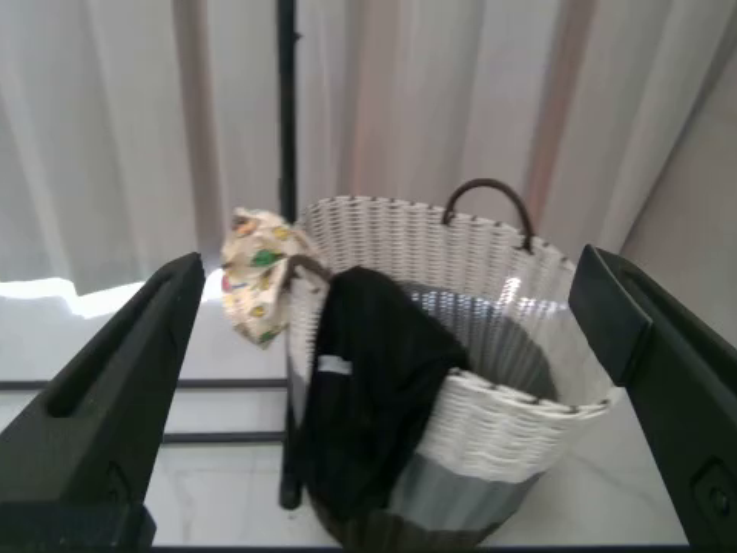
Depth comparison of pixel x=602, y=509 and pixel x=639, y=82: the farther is pixel x=639, y=82.
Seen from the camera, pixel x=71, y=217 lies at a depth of 41 in.
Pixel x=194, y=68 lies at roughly 37 in from the camera.
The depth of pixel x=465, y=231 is 31 in.
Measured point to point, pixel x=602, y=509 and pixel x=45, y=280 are 50 in apart.
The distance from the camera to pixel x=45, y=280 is 44 in.
